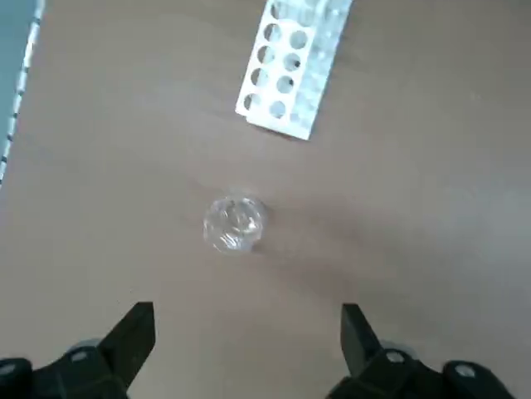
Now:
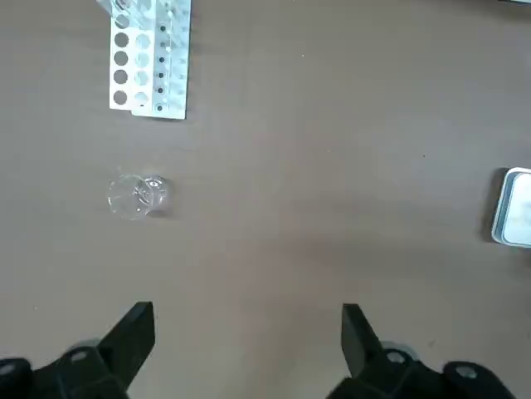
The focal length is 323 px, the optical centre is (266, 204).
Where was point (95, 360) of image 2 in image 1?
on the gripper
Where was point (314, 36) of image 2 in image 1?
[492, 74]
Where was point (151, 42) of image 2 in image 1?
[308, 42]
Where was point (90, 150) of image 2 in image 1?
[186, 152]
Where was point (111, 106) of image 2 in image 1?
[237, 111]
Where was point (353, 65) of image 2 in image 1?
out of view
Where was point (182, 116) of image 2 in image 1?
[305, 136]
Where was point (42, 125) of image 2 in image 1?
[139, 112]
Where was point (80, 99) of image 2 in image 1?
[189, 90]
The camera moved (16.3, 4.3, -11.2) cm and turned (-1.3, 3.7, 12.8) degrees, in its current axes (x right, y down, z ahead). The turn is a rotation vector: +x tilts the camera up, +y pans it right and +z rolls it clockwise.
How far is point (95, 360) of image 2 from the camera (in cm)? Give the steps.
Match in image 1: it moves with the camera, so can't triangulate
Depth: about 9.5 cm
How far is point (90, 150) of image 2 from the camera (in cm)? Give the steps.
Match in image 1: (186, 152)
Lens distortion: small
Corrected for the turn = (186, 152) rotated by (1.3, -3.7, -12.8) degrees = (153, 165)
Disparity in x = 153 - 90 = 63 px
Pixels from centre = 153 - 266 = -113 px
Depth = (focal length * move right - pixels from centre * move ahead) / disparity = (323 * 16.3 - (-113) * (-11.2)) / 63 = (5264.9 - 1265.6) / 63 = 3999.3 / 63 = 63.5 cm
